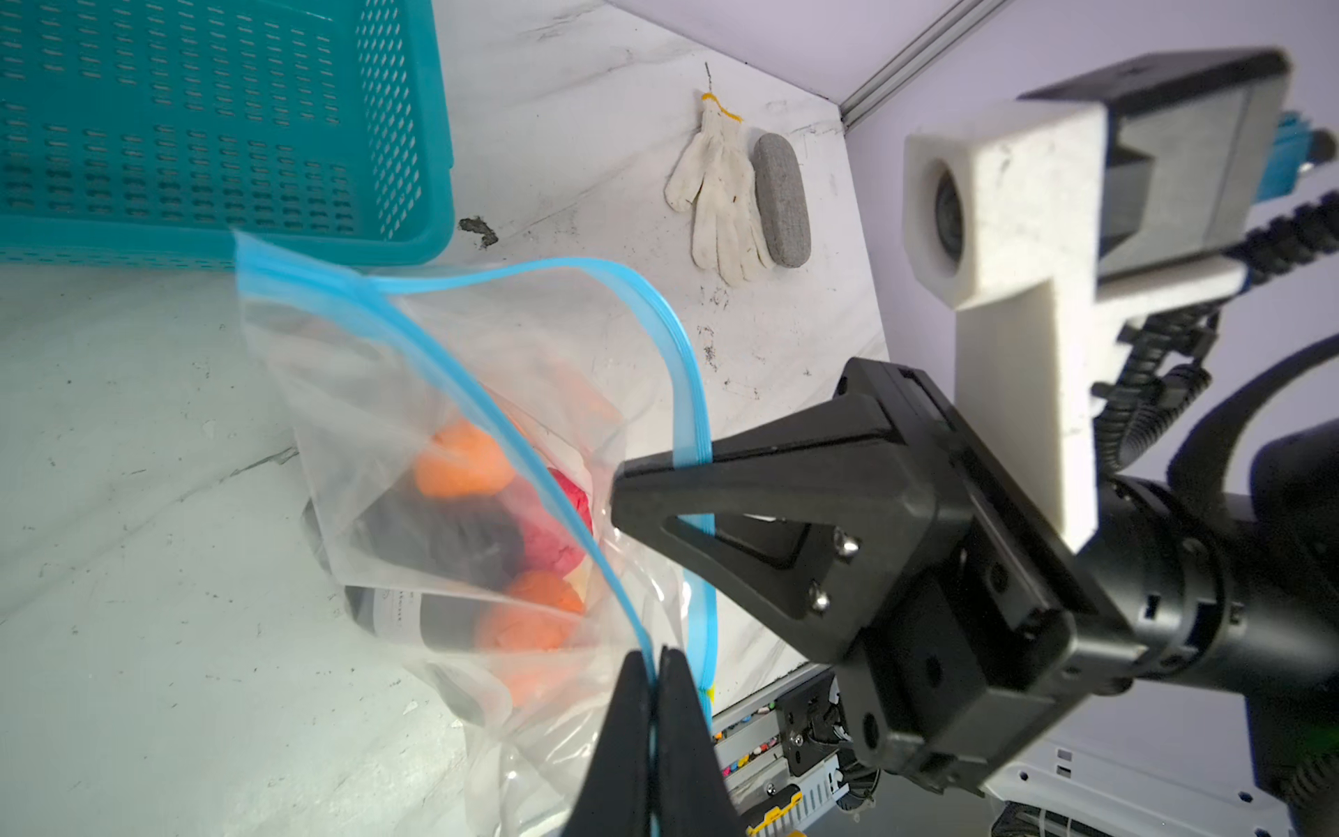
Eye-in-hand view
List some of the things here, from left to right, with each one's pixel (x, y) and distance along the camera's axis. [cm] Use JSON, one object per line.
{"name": "teal plastic basket", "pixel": [133, 132], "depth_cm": 29.0}
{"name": "white cotton glove", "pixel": [715, 170], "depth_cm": 54.8}
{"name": "black cylindrical object", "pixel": [948, 217], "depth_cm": 9.8}

